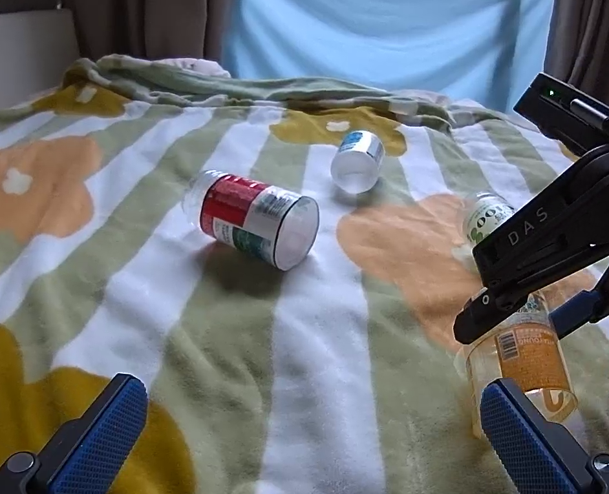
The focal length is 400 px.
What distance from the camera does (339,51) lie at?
1.19 meters

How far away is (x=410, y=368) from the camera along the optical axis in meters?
0.25

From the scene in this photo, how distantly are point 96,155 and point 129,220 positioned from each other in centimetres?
17.5

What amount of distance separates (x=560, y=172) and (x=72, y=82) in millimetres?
1022

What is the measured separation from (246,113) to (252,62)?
626 mm

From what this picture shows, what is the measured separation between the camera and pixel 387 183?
0.53 meters

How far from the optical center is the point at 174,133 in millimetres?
619

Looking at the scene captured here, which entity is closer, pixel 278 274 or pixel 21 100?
pixel 278 274

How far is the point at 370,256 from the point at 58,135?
0.51 m

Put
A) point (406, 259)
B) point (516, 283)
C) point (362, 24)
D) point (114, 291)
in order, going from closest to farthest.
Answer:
point (516, 283)
point (114, 291)
point (406, 259)
point (362, 24)

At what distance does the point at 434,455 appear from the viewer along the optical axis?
0.19 meters

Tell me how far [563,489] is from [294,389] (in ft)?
0.61

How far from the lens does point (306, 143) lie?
0.63 meters

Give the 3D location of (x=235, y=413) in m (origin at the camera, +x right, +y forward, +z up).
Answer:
(-0.040, 0.215, -0.096)

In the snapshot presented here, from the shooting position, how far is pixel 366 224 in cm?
42.8

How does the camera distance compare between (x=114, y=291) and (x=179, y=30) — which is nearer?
(x=114, y=291)

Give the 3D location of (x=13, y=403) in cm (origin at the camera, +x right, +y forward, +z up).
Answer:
(-18.0, 18.2, -9.3)

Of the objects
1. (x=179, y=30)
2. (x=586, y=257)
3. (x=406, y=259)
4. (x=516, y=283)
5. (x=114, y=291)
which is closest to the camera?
(x=586, y=257)

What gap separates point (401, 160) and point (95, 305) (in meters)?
0.49

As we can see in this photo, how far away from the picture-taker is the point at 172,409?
0.685 ft

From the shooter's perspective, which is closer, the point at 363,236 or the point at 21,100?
the point at 363,236

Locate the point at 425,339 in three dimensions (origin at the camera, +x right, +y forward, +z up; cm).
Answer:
(8.8, 27.7, -6.7)

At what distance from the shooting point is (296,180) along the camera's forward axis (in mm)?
526
